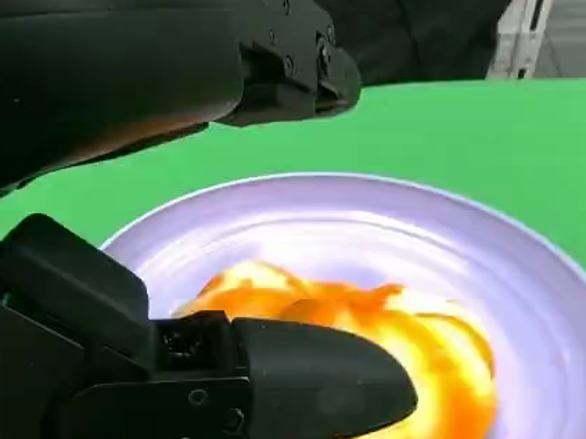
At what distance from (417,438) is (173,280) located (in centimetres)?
13.0

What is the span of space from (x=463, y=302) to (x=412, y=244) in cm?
4.0

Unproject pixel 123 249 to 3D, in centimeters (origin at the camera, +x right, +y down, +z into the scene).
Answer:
(-7.4, 1.4, 23.6)

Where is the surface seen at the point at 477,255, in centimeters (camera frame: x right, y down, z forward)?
(8.1, 1.6, 24.6)

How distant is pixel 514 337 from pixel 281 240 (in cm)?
11.0

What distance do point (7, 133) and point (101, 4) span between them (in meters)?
0.020

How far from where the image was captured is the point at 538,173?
34.7 cm

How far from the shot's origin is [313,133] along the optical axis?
0.403m

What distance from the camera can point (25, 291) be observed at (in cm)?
8.5

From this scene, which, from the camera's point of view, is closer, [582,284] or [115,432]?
[115,432]

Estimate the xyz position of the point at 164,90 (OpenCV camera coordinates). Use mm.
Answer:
(-18, -18, 76)

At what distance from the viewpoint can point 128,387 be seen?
87mm

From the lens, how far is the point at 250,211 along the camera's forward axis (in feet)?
0.906

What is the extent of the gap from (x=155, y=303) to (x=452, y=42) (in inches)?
33.35

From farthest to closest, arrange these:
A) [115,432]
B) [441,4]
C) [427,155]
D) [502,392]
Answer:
1. [441,4]
2. [427,155]
3. [502,392]
4. [115,432]

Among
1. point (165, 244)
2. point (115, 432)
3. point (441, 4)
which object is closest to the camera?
point (115, 432)

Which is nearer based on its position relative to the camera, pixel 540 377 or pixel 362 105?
pixel 540 377

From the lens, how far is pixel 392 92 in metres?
0.491

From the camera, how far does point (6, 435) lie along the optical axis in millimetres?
83

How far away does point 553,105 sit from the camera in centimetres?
45.8

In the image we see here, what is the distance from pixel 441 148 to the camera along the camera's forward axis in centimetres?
38.0
